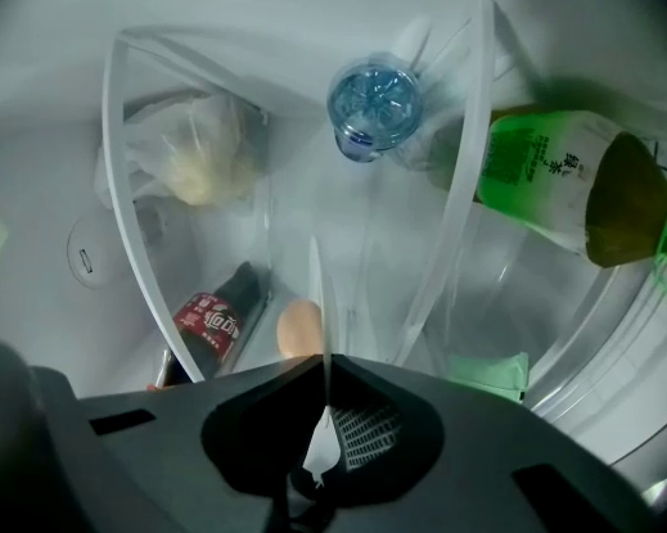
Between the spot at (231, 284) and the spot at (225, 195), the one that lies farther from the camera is the spot at (231, 284).
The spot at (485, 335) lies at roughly 38.7 centimetres from the camera.
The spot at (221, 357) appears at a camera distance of 24.6 centimetres.
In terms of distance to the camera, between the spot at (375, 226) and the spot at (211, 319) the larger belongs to the spot at (375, 226).
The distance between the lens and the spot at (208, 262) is 41.5 centimetres.
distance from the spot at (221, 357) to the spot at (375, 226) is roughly 34.3 centimetres
